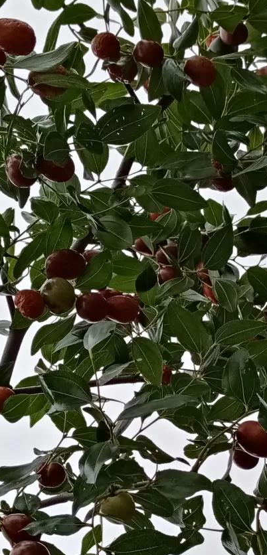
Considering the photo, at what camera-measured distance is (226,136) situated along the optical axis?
0.83 meters

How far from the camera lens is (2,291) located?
847mm

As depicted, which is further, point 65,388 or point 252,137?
point 252,137

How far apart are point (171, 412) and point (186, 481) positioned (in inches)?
3.3

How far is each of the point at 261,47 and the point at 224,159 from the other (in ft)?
0.42

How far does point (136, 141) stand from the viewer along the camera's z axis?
848mm

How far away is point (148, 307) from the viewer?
0.89 m

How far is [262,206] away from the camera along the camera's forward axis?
0.89m

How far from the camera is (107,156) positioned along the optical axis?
0.82 meters

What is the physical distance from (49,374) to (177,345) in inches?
9.2

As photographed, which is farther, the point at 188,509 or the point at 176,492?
the point at 188,509

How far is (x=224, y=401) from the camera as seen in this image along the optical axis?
79cm

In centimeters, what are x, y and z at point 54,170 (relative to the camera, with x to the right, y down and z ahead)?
(-6, -8, 78)

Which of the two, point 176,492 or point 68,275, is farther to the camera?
point 68,275

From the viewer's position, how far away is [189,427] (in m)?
0.85

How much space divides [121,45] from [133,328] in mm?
258

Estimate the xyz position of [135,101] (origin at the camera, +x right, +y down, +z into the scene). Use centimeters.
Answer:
(0, -13, 80)

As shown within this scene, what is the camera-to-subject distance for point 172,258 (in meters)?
0.90

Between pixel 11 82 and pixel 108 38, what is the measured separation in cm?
11

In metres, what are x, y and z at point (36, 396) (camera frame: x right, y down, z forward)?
(-0.08, 0.10, 0.83)

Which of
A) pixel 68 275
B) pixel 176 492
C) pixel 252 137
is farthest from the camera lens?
pixel 252 137

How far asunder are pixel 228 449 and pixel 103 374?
18 centimetres

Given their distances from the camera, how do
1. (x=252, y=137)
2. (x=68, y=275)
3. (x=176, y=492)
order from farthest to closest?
1. (x=252, y=137)
2. (x=68, y=275)
3. (x=176, y=492)
